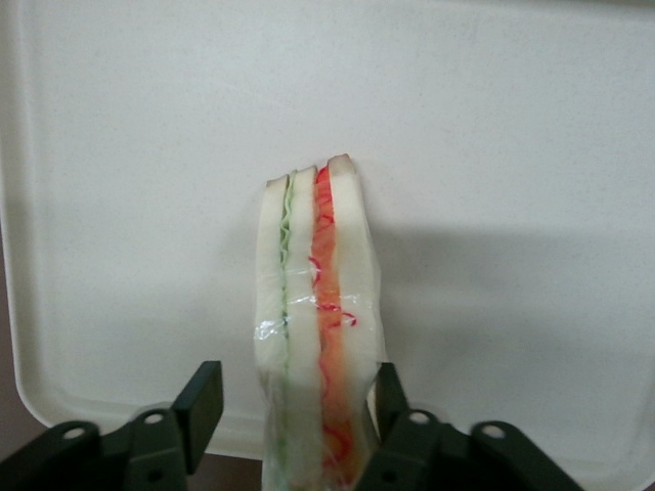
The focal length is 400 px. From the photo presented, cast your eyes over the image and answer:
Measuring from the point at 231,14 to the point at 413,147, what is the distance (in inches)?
4.28

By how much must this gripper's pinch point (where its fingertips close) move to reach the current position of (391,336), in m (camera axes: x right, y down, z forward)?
(0.046, -0.005, 0.059)

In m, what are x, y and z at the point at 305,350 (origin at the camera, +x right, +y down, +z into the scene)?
(-0.010, 0.038, 0.153)

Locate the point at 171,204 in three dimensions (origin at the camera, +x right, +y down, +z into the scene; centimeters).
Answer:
(-8.5, -2.5, 21.2)

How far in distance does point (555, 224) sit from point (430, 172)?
0.070 metres

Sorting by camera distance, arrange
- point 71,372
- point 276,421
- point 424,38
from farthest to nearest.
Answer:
point 71,372
point 424,38
point 276,421

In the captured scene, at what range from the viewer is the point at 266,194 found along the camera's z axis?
187 millimetres

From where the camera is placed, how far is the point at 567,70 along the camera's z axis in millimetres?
187

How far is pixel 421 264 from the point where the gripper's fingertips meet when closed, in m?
0.090

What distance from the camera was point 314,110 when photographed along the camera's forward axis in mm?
197

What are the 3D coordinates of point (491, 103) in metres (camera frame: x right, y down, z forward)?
(0.078, -0.071, 0.192)

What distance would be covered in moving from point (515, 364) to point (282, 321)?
0.472ft

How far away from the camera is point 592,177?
0.197 meters

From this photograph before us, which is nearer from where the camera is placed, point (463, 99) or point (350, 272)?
point (350, 272)

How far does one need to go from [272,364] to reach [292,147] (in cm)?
10.8

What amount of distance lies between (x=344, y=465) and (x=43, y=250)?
0.199 meters

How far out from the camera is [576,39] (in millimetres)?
184

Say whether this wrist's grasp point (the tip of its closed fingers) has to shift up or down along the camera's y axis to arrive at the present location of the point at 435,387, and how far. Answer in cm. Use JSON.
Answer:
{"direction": "down", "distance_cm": 2.6}

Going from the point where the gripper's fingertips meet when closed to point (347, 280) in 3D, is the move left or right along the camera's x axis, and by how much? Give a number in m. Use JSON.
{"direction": "right", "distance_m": 0.019}

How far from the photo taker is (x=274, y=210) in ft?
0.579

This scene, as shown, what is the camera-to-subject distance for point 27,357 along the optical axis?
23.8 cm

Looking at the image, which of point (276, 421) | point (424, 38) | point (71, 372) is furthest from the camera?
point (71, 372)

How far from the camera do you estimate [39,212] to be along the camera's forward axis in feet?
0.711

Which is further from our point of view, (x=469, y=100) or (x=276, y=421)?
(x=469, y=100)

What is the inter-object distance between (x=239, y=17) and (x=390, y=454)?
19.5 centimetres

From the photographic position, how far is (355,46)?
0.189 meters

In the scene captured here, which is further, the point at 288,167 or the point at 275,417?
the point at 288,167
